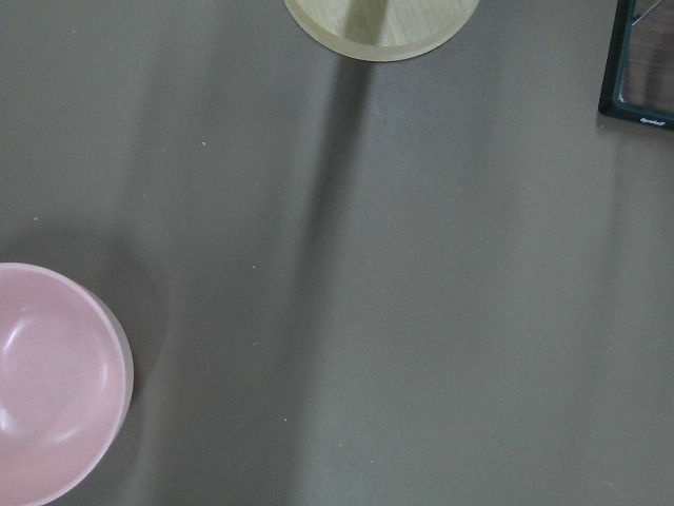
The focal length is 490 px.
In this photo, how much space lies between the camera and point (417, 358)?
324 millimetres

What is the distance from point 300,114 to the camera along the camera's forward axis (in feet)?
1.11

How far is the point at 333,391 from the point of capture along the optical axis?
1.057ft

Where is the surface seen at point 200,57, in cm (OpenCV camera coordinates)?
(-9.7, -13.6, 34.1)

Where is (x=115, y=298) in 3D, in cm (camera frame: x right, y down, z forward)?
(-15.0, 3.2, 32.8)

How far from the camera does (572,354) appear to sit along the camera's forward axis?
1.065ft

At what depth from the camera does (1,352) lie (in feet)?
1.05

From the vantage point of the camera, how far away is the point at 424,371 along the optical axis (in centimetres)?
32.3

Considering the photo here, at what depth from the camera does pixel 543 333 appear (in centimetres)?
32.6

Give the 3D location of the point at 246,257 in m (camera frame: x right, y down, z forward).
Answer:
(-0.062, 0.004, 0.330)

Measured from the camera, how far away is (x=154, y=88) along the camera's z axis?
0.34 meters

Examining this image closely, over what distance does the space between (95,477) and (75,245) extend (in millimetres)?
154

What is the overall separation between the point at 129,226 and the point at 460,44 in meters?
0.26

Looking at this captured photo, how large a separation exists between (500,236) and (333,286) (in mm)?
119

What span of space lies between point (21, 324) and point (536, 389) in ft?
1.12

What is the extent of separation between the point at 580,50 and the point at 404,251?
190 mm

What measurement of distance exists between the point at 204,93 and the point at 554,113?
244 mm

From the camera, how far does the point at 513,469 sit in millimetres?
318
